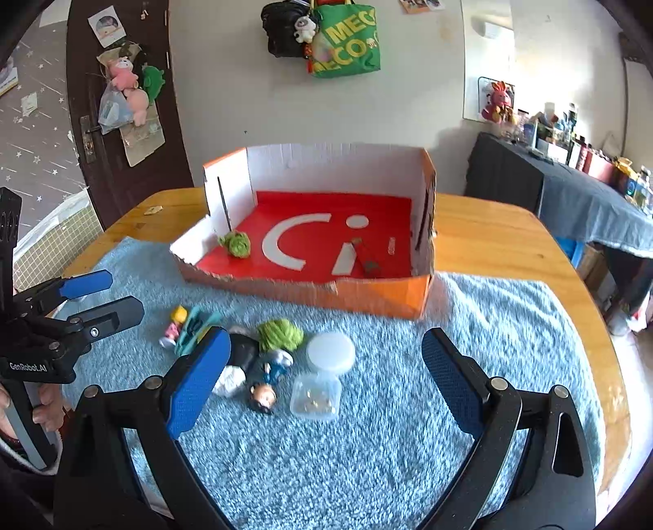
Using the orange cardboard box at (298,172) as the baseline, is the white lid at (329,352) closer to the camera or farther from it?
closer
what sideways direction should the small figurine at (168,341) move in to be centred in the image horizontally?
right
In this photo, which way must the orange cardboard box at (298,172) travel vertically to reach the white lid: up or down?
down
In the image, to move the small figurine to the green yarn knot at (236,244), is the direction down or up?
up
Which way along the image's horizontal axis does the small figurine need to go to meet the orange cardboard box at (298,172)? Reply with left or right.
right
Is the small figurine sitting left or right of the white lid in the photo?
left
is the white lid narrow enough for a gripper opening of 50 millimeters? Reply YES or NO.
YES
camera-relative depth of the orange cardboard box at (298,172) versus the small figurine: farther or closer?
farther
